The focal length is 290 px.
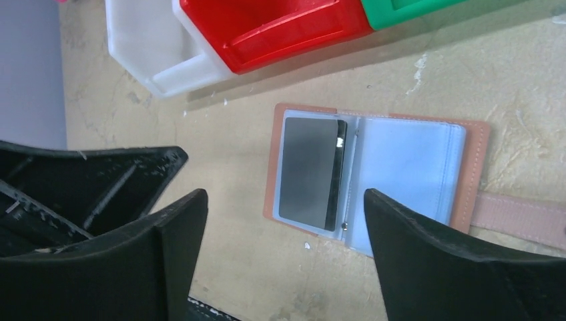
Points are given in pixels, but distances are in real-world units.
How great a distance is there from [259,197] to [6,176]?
180 millimetres

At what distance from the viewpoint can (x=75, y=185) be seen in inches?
6.21

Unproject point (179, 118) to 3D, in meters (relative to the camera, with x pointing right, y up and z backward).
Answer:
(-0.131, 0.057, -0.348)

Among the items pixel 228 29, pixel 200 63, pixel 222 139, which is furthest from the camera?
pixel 222 139

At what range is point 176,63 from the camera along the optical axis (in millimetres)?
325

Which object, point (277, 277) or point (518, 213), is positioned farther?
point (277, 277)

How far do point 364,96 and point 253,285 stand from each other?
0.210 metres

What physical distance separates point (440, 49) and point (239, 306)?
11.66 inches

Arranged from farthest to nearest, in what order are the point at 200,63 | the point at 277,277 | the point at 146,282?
the point at 277,277
the point at 200,63
the point at 146,282

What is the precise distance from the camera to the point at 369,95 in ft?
0.689

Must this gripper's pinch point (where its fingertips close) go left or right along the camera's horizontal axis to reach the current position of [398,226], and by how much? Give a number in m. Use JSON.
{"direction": "right", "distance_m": 0.041}

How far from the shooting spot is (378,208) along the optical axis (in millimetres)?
128

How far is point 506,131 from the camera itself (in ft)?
0.537

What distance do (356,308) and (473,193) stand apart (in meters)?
0.123

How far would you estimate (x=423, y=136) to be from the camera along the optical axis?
17.7 cm

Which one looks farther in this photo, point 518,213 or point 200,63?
point 200,63

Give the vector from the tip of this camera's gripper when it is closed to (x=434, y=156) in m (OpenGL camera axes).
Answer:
(0.091, 0.020, -0.028)

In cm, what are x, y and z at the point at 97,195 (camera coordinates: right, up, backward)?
(-11.0, -1.7, -16.5)

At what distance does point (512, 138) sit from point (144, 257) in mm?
191

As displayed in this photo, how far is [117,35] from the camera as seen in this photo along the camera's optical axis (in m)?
0.276

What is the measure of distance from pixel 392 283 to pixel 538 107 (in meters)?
0.130

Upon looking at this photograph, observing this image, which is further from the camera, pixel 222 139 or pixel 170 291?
pixel 222 139

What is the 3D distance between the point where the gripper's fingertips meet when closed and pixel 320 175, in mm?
84

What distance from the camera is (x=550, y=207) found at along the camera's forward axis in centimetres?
15.4

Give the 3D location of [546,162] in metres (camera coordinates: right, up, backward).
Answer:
(0.139, 0.001, -0.154)

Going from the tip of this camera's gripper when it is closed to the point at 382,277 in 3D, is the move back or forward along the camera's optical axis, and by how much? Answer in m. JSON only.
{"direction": "back", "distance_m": 0.027}

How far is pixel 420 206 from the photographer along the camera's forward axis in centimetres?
18.7
